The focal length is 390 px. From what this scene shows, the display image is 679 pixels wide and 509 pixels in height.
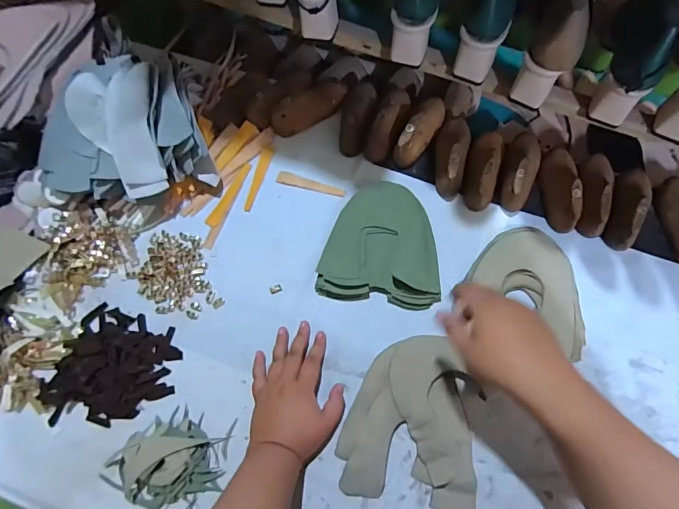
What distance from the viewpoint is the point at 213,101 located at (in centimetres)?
66.9

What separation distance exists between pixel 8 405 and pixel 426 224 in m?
0.608

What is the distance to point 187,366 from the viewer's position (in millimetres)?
562

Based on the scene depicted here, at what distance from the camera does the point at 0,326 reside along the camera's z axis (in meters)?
0.590

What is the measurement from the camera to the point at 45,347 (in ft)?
1.912

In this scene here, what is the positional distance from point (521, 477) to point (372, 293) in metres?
0.299

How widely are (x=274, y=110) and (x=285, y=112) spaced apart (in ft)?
0.054

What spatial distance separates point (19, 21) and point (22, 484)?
25.20 inches

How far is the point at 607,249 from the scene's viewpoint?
0.536 m

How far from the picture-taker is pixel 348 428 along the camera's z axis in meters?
0.496

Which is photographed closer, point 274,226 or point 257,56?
point 274,226

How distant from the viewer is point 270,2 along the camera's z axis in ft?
1.976

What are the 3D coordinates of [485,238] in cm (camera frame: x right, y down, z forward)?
(21.8, -2.4, 56.2)

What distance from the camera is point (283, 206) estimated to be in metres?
0.623

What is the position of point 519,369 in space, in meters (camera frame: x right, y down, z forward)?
(0.160, 0.102, 0.333)

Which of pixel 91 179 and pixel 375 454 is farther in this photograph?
pixel 91 179

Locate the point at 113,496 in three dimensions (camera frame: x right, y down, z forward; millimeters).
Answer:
(-271, 293, 509)

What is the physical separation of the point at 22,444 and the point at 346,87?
2.248 feet

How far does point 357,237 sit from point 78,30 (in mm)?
518

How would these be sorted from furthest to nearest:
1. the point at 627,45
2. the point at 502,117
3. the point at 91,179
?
the point at 502,117 → the point at 91,179 → the point at 627,45

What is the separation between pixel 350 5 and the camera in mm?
928

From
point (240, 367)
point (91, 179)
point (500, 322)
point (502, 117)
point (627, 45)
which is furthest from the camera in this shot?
point (502, 117)

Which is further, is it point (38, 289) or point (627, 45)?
point (38, 289)
